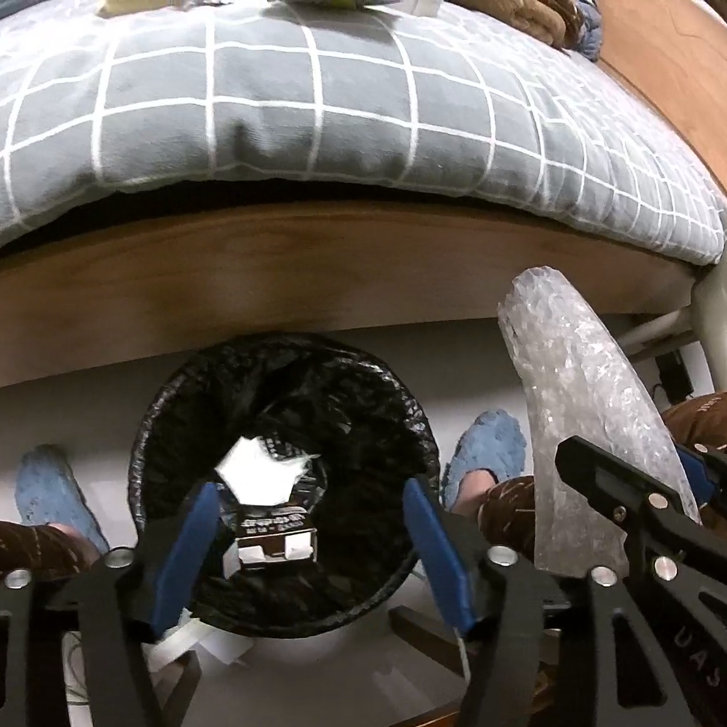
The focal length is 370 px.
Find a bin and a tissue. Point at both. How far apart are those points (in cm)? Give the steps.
Bin: at (169, 433), depth ~ 33.6 cm
Tissue: at (262, 476), depth ~ 48.4 cm
Difference in the image plane ~ 10.0 cm
Depth difference = 48.4 - 33.6 = 14.8 cm
Straight-line distance = sqrt(difference in the image plane**2 + depth difference**2) = sqrt(10.0**2 + 14.8**2) = 17.9 cm
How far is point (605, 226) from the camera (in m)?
0.209
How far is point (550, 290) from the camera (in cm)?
13.2
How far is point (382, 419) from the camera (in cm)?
37.0
